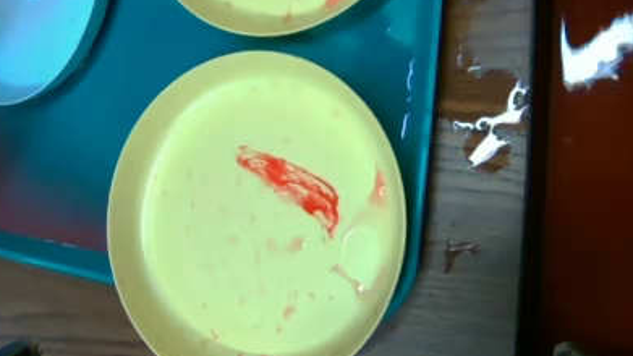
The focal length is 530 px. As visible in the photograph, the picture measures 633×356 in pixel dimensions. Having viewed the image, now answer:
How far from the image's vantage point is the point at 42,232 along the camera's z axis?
385 mm

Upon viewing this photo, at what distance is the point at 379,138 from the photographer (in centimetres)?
25.9

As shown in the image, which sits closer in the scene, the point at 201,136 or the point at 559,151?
the point at 559,151

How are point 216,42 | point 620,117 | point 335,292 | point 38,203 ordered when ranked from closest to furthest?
point 620,117 < point 335,292 < point 216,42 < point 38,203

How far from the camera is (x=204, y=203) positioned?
0.312 meters

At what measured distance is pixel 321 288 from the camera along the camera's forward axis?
11.00 inches

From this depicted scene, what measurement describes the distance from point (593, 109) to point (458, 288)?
10.5cm

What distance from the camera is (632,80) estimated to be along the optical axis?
0.771ft

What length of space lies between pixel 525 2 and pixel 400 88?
0.070m

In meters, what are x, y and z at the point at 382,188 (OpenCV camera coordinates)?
(0.033, 0.005, 0.267)

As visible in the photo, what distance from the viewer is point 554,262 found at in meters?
0.248

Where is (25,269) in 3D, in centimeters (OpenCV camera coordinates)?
(-22.7, 7.1, 39.7)

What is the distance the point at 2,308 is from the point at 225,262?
0.231 m

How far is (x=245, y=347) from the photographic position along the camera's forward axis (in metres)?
0.296

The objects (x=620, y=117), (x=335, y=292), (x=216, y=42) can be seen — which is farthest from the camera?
(x=216, y=42)

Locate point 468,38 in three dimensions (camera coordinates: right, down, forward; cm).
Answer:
(7.5, -7.0, 26.4)

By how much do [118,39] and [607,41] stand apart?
28.9cm

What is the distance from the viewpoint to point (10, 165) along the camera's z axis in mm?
397

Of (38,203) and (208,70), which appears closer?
(208,70)

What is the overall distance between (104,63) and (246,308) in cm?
19.6

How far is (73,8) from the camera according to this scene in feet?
1.188

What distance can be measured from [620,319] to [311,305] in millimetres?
145

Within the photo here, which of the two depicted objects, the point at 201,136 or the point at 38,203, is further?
the point at 38,203
